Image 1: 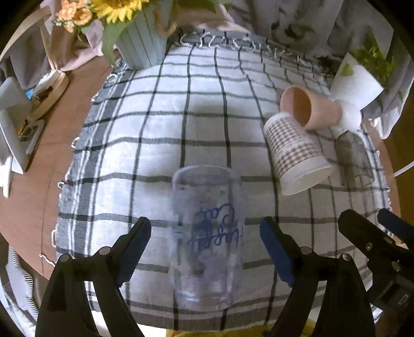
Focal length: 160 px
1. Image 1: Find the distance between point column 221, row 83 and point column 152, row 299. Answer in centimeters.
The vector from point column 221, row 83 to point column 152, row 299 has a length of 35.4 centimeters.
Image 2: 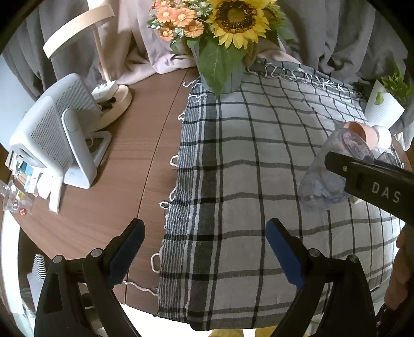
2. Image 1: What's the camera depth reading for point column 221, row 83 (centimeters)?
Looking through the camera, point column 221, row 83 is about 26.2 centimeters away.
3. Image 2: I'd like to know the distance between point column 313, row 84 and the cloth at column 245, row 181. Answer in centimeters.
The straight-line distance between point column 313, row 84 and the cloth at column 245, row 181 is 44.0 centimeters.
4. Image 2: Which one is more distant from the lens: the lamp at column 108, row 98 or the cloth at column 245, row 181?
Seen from the camera, of the lamp at column 108, row 98 and the cloth at column 245, row 181 the further one is the lamp.
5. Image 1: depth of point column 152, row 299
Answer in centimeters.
The scene depth at point column 152, row 299 is 13.7 centimeters.
